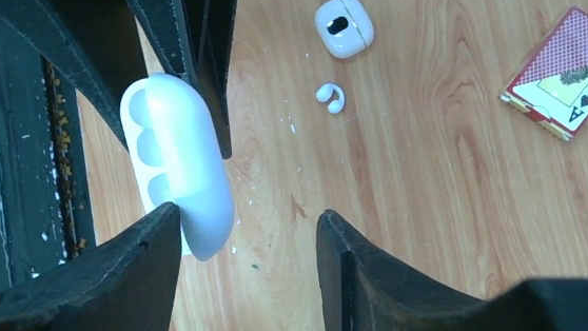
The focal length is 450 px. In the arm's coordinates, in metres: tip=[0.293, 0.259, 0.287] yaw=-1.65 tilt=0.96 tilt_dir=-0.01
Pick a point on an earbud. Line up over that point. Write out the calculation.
Earbud: at (325, 92)
Spot straight below the gripper: (293, 204)
Error right in the image ~ 0.031 m
Error up in the image ~ 0.101 m
Image right, in the arm's axes = (cos(yaw), sin(yaw)) = (cos(-1.65), sin(-1.65)) = (-0.079, -0.997)
Image up, in the arm's axes = (-sin(yaw), cos(yaw)) = (0.997, -0.079)
Move = error right * image right + error up * image up = 0.031 * (-0.079, -0.997) + 0.101 * (0.997, -0.079) = (0.098, -0.039) m
New position = tip + move = (0.293, 0.259) + (0.098, -0.039) = (0.391, 0.220) m
Length of the move = sqrt(0.098**2 + (-0.039)**2) = 0.105 m
Lined up before the move (within 0.02 m)? 0.105 >= 0.02, so no
